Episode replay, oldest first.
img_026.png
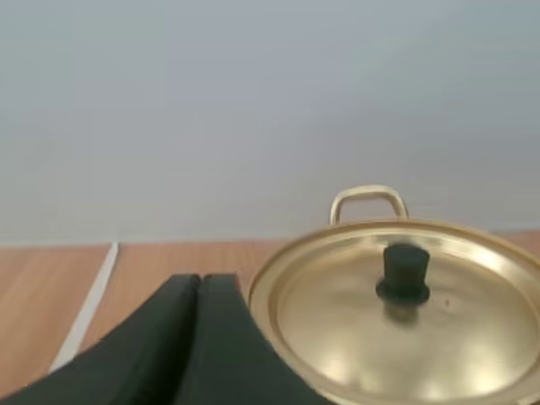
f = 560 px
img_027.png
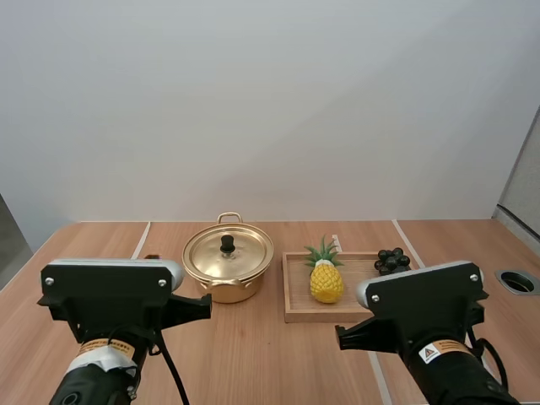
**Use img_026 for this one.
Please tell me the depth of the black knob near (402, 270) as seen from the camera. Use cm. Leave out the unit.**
28.7

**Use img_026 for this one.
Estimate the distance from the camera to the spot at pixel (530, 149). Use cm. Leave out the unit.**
48.1

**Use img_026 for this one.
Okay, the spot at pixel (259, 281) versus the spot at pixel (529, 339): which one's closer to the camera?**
spot at pixel (529, 339)

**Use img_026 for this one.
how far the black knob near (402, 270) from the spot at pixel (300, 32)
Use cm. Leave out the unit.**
23.0

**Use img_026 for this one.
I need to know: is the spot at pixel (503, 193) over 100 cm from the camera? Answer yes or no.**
no

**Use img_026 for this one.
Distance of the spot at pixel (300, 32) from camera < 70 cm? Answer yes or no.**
yes

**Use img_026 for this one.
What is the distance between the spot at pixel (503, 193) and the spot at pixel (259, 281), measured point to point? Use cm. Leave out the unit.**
27.9

